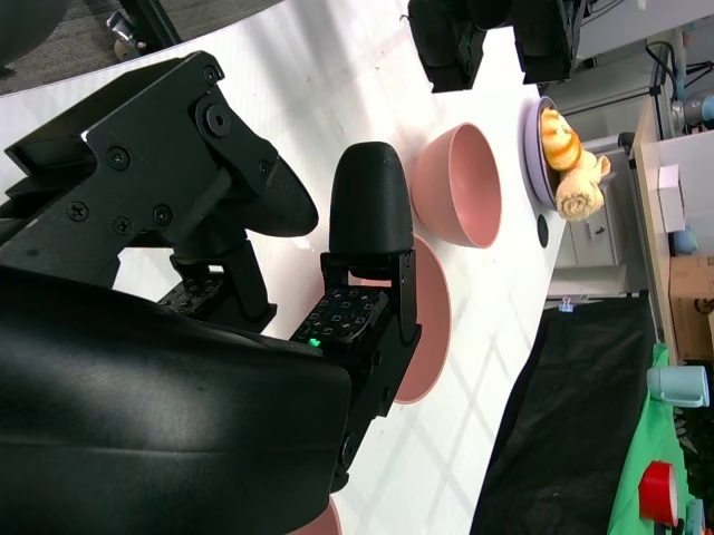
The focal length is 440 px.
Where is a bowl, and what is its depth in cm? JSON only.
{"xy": [472, 195], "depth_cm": 48.7}
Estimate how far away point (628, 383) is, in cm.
80.8
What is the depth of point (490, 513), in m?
0.727
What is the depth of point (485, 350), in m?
0.553
